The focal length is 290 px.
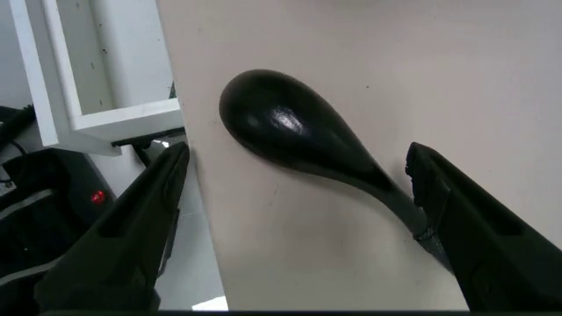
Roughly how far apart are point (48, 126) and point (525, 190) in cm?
46.8

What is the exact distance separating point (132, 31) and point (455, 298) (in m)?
0.590

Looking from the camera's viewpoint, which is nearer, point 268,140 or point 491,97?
point 268,140

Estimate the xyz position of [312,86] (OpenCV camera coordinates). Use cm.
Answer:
(1.6, -3.6, 13.9)

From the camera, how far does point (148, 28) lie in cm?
50.8

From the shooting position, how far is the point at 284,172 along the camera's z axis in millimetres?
135

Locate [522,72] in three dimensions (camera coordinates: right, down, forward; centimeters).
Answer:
(14.2, -5.1, 16.4)

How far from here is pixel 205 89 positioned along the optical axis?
129 millimetres

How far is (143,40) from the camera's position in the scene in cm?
50.9

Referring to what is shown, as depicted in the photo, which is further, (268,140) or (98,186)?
(98,186)

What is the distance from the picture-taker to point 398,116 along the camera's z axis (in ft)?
0.482

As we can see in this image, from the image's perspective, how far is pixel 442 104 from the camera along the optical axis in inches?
5.99

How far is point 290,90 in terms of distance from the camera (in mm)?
113

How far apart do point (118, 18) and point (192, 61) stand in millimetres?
504

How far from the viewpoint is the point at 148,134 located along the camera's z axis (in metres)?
0.519

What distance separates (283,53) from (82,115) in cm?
37.2

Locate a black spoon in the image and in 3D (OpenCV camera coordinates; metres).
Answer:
(299, 132), at (0.008, -0.011, 0.109)

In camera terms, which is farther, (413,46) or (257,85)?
(413,46)
